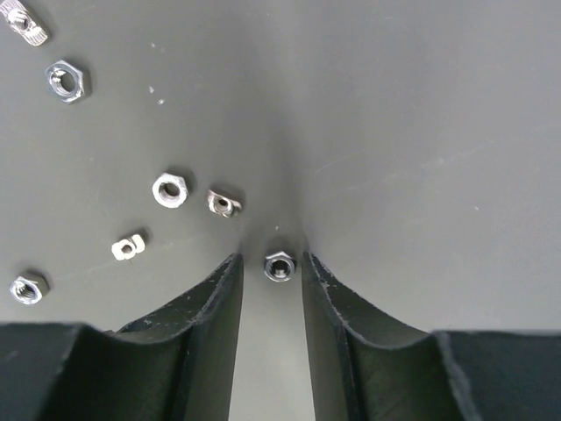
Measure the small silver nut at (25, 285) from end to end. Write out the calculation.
Physical size: about 1.4 cm
Endpoints: (17, 277), (39, 299)
Apparent size = sqrt((39 - 17)^2 + (299 - 277)^2) = 31 px
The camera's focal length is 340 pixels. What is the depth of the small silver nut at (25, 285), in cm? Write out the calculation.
Distance = focal length * physical size / apparent size = 340 * 1.4 / 31 = 15.4 cm
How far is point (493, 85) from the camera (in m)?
0.12
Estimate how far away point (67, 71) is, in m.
0.12
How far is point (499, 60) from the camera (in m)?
0.12
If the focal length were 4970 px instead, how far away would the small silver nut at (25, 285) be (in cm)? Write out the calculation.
Distance = focal length * physical size / apparent size = 4970 * 1.4 / 31 = 224.5 cm
